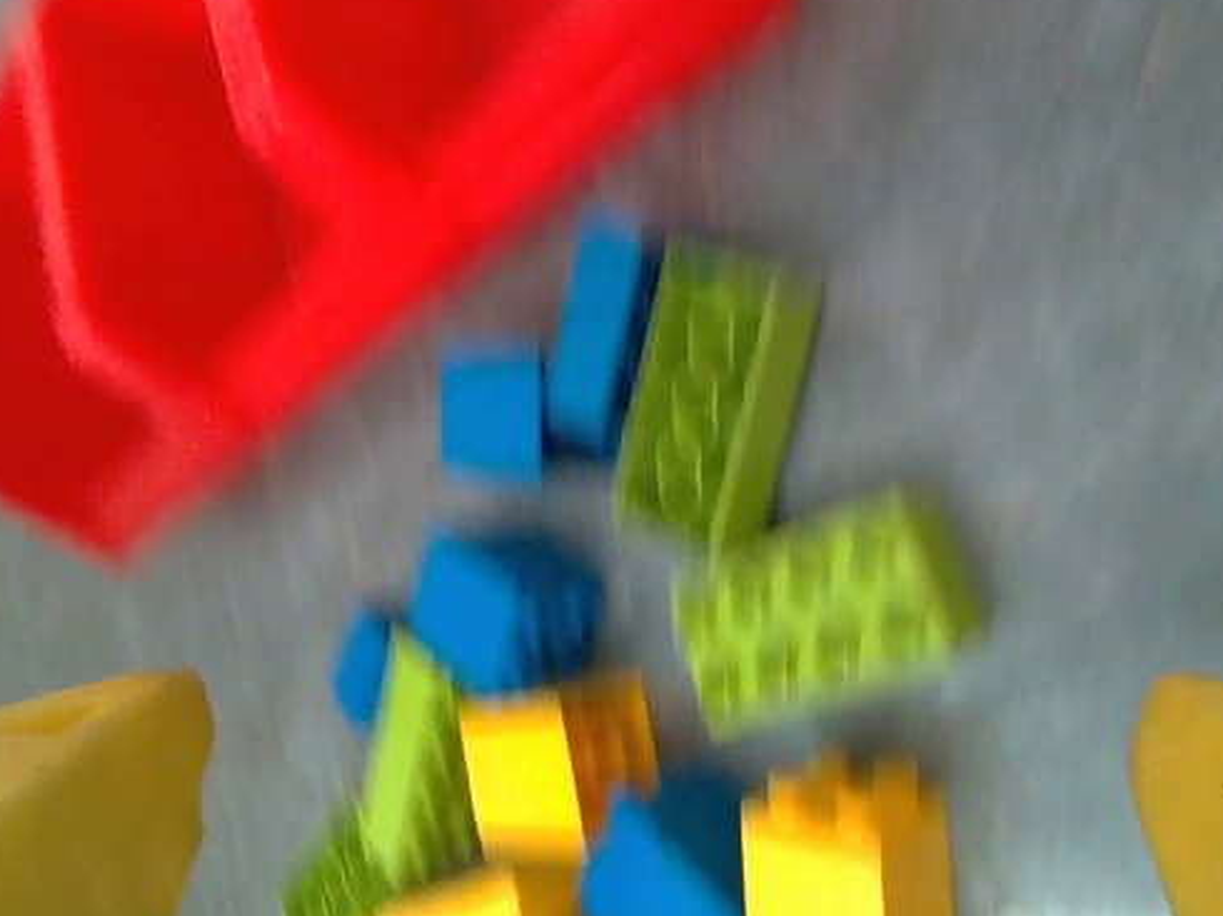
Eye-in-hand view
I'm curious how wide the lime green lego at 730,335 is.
About 3.7 cm.
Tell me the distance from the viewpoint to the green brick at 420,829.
About 27.2 cm.
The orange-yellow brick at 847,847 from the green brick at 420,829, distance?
About 14.0 cm.
